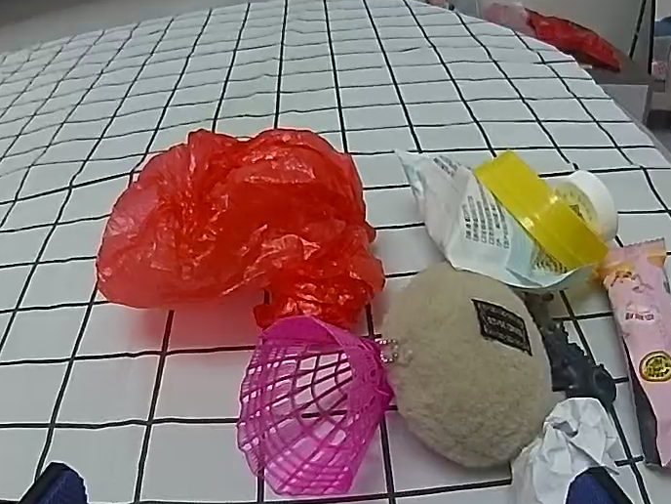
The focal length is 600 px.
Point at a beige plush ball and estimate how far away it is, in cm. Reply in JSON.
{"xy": [470, 364], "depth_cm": 18.4}
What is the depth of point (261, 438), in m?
0.216
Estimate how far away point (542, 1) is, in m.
1.354
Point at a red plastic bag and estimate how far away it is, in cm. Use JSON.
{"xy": [220, 215], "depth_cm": 22.8}
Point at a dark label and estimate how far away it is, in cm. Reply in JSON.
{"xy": [497, 324], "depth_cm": 19.4}
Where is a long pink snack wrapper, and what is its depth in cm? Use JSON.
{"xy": [632, 272], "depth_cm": 24.8}
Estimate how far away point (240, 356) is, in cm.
25.8
